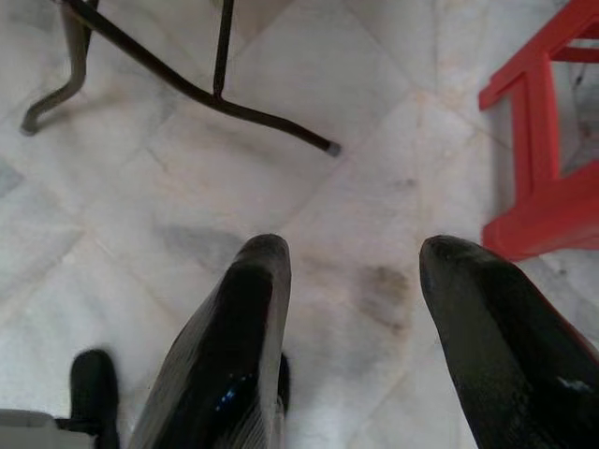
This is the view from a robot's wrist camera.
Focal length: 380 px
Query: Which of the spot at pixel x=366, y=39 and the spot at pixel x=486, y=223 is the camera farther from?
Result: The spot at pixel x=366, y=39
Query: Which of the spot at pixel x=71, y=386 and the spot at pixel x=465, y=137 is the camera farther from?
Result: The spot at pixel x=465, y=137
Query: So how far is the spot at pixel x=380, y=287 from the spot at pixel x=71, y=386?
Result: 0.549 m
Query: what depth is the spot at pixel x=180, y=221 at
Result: 0.711 m
